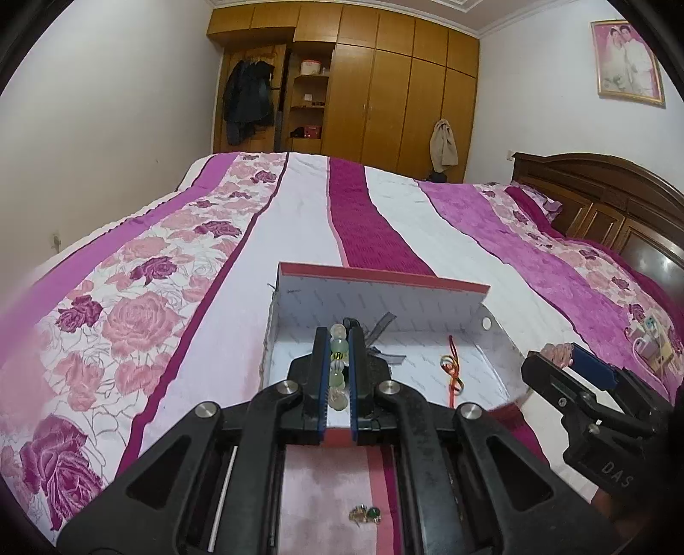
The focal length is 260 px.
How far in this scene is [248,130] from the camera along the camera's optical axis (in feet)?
8.38

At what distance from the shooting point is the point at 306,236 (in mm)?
583

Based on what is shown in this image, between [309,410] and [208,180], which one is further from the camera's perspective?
[208,180]

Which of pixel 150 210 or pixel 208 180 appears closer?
pixel 150 210

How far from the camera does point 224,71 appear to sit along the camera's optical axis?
7.450 ft

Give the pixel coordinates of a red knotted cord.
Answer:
(451, 372)

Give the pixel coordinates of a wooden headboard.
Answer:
[620,200]

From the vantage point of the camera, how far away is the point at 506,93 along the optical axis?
5.341 ft

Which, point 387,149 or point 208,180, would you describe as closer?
point 208,180

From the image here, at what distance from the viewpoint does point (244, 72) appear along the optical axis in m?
2.17

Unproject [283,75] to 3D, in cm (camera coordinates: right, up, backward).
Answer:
(-60.8, 221.9, -231.2)

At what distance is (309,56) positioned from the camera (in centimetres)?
222.0

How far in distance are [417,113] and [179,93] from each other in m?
2.34

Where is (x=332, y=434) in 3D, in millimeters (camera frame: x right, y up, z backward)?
(-3, -117, -162)

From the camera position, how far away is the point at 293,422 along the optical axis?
0.220 feet

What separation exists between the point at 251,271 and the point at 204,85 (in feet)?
9.66

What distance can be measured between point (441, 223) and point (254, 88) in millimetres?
2605

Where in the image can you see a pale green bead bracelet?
(338, 363)

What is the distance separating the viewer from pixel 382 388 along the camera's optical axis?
7.7 centimetres

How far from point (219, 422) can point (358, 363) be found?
0.175 feet
